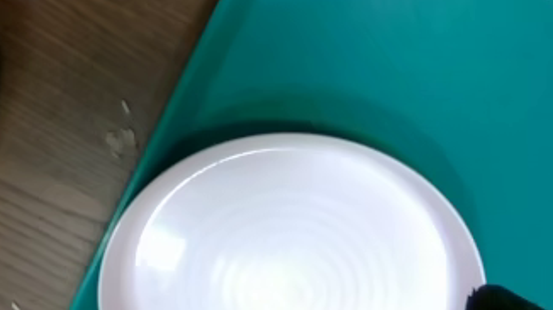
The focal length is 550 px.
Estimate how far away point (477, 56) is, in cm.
24.9
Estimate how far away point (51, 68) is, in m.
0.270
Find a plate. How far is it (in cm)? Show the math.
Pixel: (294, 271)
Edges: (100, 275), (482, 272)
Size in pixels = √((482 - 100)² + (275 - 272)²) = 382 px
Physical size ≈ 18.9 cm
Distance = focal length · physical size / size in pixels = 550 · 18.9 / 382 = 27.2 cm
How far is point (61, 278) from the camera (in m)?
0.303
